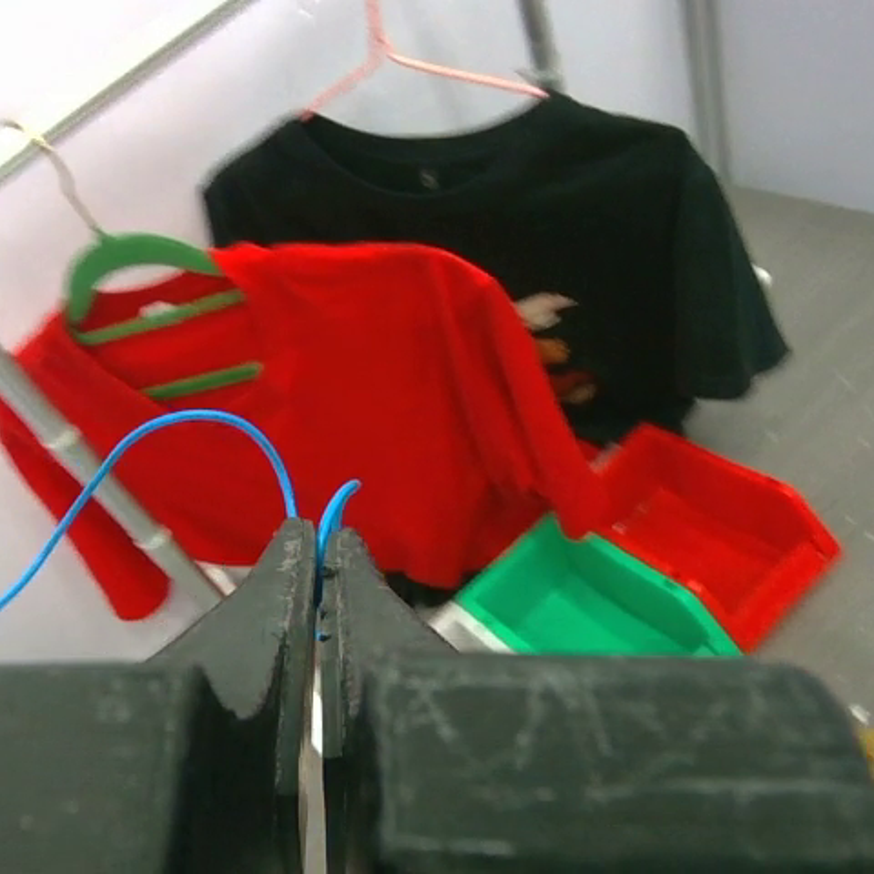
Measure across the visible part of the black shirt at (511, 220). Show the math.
Physical span ≈ 40.8 cm
Endpoints: (315, 116), (779, 362)
Span in pixels = sqrt((779 - 315)^2 + (362 - 116)^2) = 525 px
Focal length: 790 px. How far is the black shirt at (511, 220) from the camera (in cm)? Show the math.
Depth = focal length * physical span / span in pixels = 790 * 40.8 / 525 = 61.4 cm
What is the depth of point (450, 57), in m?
0.79
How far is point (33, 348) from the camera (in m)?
0.56
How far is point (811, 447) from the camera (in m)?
0.71
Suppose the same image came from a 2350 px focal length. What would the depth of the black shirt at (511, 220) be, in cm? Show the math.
Depth = focal length * physical span / span in pixels = 2350 * 40.8 / 525 = 182.6 cm
